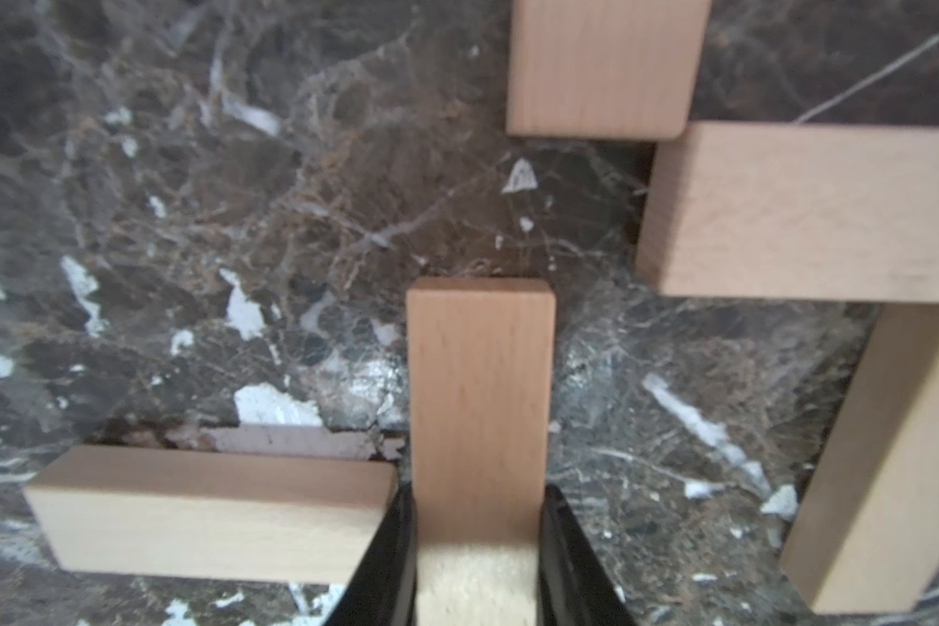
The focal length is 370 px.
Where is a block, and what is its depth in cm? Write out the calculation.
Position in the image: (606, 43)
Edge pixels: (511, 47), (700, 53)
Size in pixels = sqrt((700 - 511)**2 + (53 - 47)**2) = 189 px
Real size ~ 3.0 cm
Distance = focal length * real size / size in pixels = 370 * 3.0 / 189 = 5.9 cm
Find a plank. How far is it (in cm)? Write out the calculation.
Position in the image: (837, 212)
Edge pixels: (821, 299), (826, 125)
Size in pixels = sqrt((826 - 821)**2 + (299 - 125)**2) = 174 px
Real size ~ 3.1 cm
Distance = focal length * real size / size in pixels = 370 * 3.1 / 174 = 6.6 cm
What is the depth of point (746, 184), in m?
0.065
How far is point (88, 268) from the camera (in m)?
0.085
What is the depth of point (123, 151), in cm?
7.6
